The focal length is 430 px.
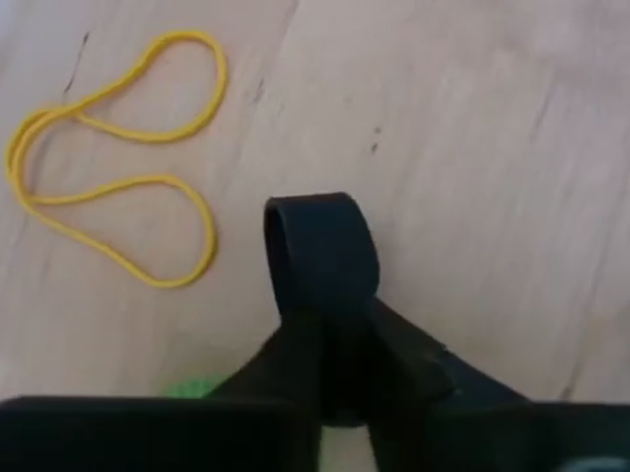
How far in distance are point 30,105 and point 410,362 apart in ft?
0.445

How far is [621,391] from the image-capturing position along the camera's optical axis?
94mm

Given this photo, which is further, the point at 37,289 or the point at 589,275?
the point at 37,289

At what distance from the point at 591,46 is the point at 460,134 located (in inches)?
1.45

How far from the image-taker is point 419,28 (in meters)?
0.112

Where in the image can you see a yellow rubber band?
(150, 135)

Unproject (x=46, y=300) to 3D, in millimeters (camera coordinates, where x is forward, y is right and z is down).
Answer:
(120, -78, 19)

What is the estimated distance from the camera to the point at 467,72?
0.108 metres

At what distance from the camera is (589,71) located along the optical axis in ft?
0.340

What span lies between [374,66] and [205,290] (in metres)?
0.074

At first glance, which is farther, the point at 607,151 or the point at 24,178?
the point at 24,178

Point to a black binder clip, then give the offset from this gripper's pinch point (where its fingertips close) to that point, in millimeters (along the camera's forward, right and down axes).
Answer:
(319, 249), offset (-14, -5, -17)

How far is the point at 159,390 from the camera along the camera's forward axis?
111mm

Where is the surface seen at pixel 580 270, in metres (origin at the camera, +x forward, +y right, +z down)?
(0.098, 0.060, 0.008)

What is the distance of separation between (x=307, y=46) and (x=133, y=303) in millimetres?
86

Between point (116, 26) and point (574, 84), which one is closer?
point (574, 84)

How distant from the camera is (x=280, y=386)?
6.1 centimetres

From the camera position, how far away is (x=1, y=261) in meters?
0.124

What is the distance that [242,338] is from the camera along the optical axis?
109 millimetres
